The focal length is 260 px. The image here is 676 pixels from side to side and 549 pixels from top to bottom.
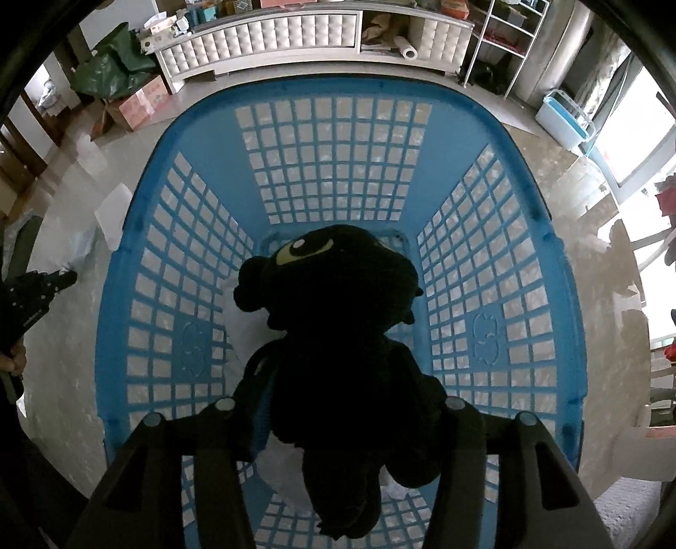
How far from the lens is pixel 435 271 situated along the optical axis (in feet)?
0.608

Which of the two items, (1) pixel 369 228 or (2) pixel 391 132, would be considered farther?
(1) pixel 369 228

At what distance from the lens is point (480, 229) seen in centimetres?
13.2

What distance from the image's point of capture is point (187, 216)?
0.376 ft

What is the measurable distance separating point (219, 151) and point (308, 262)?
0.093 m

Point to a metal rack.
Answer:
(499, 46)

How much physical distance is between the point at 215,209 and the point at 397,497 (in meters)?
0.209

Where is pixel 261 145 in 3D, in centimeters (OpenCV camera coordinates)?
(-4.9, -8.9, 14.1)

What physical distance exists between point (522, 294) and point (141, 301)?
0.544 feet

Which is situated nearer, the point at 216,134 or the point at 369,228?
the point at 216,134

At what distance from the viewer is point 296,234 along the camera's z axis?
21.4 centimetres

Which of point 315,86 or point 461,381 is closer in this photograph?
point 315,86

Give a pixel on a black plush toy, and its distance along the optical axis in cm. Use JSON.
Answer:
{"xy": [333, 287], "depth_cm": 9.8}

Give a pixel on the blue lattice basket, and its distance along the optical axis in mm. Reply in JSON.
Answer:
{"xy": [338, 91], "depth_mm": 110}

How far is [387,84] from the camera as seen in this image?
10.6 centimetres

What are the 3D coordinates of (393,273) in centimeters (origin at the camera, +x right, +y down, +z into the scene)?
(2.2, -0.5, 10.3)

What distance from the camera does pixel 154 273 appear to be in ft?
0.297

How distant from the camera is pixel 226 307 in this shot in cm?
14.8

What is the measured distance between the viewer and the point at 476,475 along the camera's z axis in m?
0.045

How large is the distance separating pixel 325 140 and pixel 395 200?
7.4 centimetres
